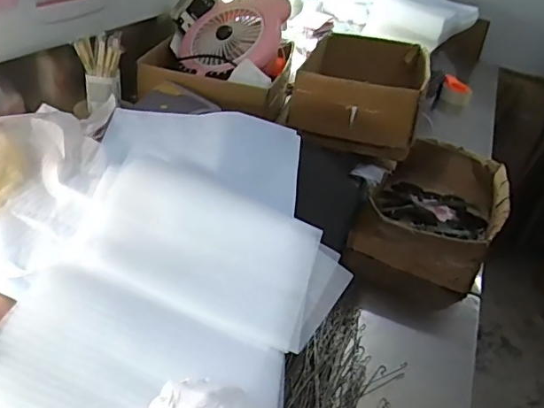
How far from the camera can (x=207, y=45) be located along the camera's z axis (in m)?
1.180

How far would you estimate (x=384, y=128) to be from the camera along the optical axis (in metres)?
0.971

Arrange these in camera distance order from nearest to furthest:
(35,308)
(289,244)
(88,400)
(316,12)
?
1. (88,400)
2. (35,308)
3. (289,244)
4. (316,12)

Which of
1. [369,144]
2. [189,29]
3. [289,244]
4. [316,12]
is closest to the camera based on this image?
[289,244]

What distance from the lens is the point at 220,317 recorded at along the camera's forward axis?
616mm

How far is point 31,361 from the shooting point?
0.525m

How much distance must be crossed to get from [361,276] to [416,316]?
13.9cm

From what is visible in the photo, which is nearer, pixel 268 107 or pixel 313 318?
pixel 313 318

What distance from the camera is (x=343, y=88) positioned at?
0.944 meters

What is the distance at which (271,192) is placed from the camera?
2.438ft

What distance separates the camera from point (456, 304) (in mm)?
980

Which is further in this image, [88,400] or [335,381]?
[335,381]

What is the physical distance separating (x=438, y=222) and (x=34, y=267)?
2.774 ft

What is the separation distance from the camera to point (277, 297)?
63.4 cm

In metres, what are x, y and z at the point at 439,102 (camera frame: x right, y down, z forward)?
(0.680, -0.415, 2.045)

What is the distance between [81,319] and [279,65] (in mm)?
835

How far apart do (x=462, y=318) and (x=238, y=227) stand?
21.37 inches

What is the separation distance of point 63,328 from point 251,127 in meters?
0.436

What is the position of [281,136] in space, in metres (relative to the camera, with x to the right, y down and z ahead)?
(0.015, -0.111, 0.824)

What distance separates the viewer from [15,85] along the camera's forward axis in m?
0.955

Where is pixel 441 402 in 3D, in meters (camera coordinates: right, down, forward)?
(0.268, 0.314, 0.778)

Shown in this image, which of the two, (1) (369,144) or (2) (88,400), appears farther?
(1) (369,144)

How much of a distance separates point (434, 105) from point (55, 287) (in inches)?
71.47
